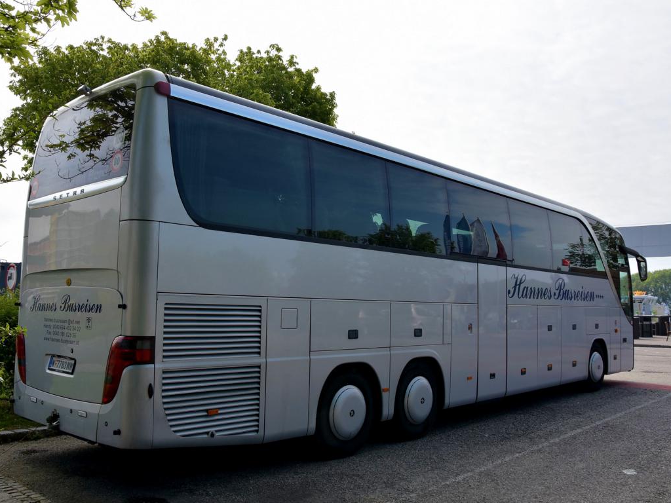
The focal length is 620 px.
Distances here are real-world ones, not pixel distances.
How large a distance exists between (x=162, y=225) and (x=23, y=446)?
151 inches

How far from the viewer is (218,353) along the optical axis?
5.85 metres

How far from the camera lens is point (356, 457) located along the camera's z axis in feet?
23.9

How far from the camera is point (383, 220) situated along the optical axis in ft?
25.9

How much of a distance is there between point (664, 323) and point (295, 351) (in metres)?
40.7

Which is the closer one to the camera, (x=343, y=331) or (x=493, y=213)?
(x=343, y=331)

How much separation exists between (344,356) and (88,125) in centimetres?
373

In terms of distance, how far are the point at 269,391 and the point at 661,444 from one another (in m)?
5.33

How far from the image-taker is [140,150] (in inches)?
218

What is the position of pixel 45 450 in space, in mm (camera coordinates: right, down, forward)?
(-3402, 2333, 7230)

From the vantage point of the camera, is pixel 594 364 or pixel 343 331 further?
pixel 594 364

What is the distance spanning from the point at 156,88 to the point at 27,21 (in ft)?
5.10

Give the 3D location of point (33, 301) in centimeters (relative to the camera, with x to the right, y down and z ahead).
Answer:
(-323, 54, 660)

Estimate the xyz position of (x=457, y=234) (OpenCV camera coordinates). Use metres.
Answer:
(1.81, -0.25, 9.23)

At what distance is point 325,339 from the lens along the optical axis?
275 inches

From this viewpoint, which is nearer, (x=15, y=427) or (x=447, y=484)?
(x=447, y=484)

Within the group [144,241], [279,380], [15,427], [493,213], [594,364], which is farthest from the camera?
[594,364]

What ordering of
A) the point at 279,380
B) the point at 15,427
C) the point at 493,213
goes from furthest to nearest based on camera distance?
the point at 493,213 > the point at 15,427 > the point at 279,380

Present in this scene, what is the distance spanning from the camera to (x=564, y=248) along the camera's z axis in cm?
1220

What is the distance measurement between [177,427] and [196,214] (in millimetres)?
1932

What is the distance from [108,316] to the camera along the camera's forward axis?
552cm

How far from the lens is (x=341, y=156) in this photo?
750 centimetres

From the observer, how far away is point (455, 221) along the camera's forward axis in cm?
926
